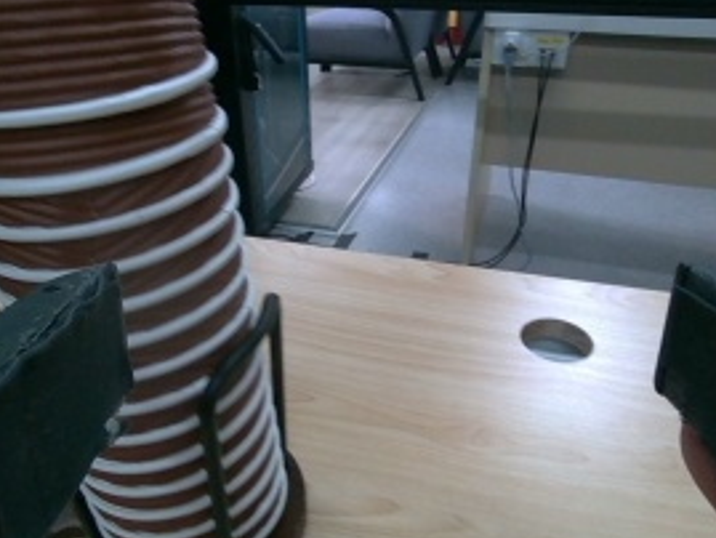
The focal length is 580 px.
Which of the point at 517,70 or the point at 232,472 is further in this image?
the point at 517,70

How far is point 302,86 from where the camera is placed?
2.058m

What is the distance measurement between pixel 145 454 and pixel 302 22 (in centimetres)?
197.4

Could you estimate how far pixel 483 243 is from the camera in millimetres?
1861

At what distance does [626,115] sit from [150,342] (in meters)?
1.468

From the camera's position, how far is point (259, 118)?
65.27 inches

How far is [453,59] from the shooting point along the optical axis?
12.203 feet

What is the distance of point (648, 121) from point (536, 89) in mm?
275

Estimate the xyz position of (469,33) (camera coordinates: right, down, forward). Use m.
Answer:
(0.665, -1.408, 3.431)

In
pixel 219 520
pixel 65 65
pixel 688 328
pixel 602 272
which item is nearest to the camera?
pixel 688 328

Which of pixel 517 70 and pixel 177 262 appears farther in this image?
pixel 517 70

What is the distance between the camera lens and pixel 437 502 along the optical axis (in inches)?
11.88

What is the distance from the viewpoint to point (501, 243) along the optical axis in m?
1.859

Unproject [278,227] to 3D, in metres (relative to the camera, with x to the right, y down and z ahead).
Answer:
(-0.274, -0.141, 1.966)

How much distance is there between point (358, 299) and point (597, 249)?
1.575 meters

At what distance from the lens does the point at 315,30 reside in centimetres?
318.2

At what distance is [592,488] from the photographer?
31.0 cm

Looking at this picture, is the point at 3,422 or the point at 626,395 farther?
the point at 626,395

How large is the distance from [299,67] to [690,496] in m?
1.920

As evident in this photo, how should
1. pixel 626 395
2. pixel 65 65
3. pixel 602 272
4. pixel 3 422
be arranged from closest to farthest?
1. pixel 3 422
2. pixel 65 65
3. pixel 626 395
4. pixel 602 272

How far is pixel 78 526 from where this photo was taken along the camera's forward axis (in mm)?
275

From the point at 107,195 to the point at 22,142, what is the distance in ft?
0.080

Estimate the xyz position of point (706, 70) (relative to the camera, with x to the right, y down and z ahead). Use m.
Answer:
(0.787, -0.449, 1.307)
